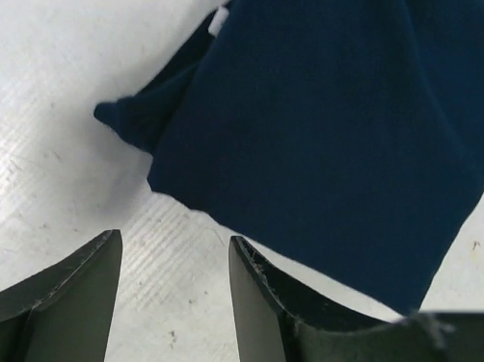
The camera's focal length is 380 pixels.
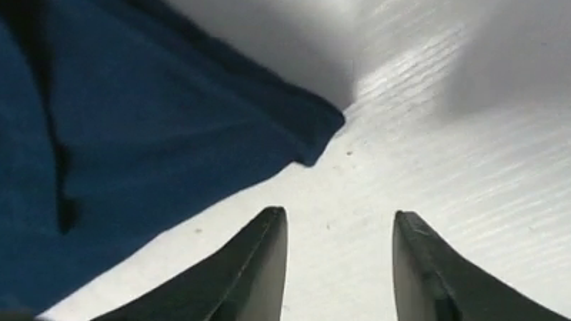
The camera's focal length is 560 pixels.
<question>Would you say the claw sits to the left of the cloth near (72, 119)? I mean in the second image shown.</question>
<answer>no</answer>
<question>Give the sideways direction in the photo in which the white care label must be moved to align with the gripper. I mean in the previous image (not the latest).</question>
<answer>left</answer>
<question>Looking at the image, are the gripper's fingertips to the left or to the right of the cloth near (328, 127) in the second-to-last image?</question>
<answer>left</answer>
